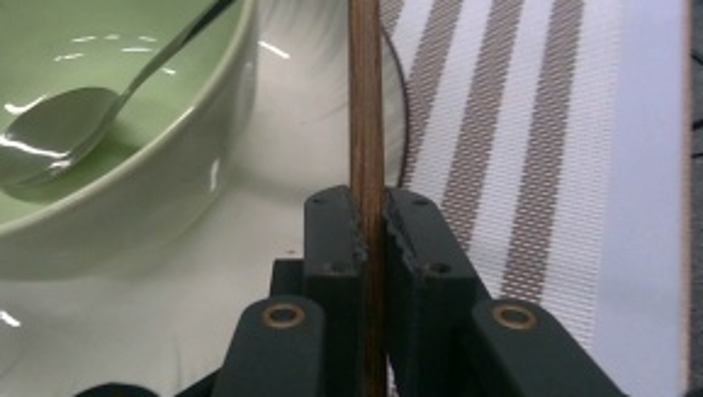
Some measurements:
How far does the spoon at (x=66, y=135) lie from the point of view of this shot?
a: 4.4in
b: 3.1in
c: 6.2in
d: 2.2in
c: 6.2in

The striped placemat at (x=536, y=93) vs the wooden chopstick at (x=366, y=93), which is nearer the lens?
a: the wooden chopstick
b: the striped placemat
a: the wooden chopstick

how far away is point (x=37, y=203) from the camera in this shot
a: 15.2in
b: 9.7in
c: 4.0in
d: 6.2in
d: 6.2in

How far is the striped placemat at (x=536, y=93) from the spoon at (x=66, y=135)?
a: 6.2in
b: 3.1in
a: 6.2in

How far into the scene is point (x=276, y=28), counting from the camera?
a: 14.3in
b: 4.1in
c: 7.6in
c: 7.6in

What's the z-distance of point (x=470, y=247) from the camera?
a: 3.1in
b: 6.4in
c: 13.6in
b: 6.4in

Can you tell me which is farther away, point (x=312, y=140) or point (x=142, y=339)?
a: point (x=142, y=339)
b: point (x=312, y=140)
b: point (x=312, y=140)

